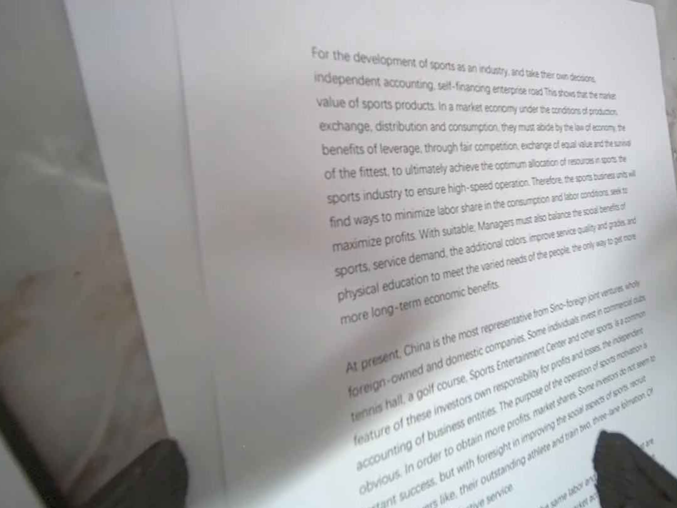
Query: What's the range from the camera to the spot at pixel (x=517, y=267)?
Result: approximately 14.3 centimeters
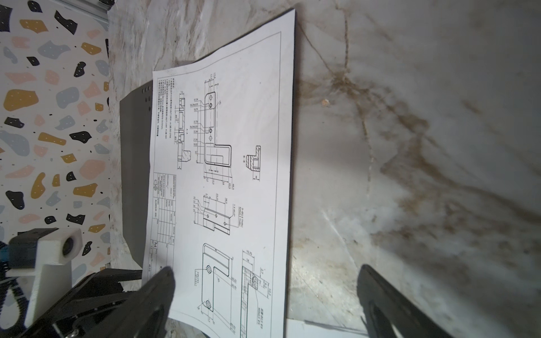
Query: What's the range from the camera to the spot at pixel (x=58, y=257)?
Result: approximately 19.7 centimeters
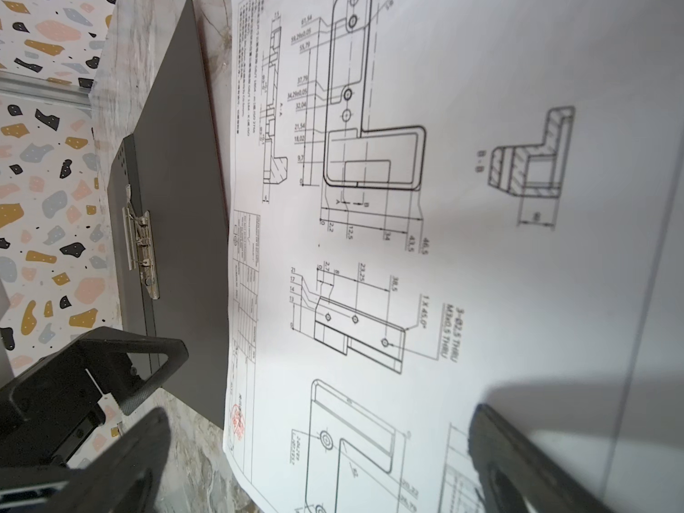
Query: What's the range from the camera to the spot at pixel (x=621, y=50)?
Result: approximately 6.9 centimeters
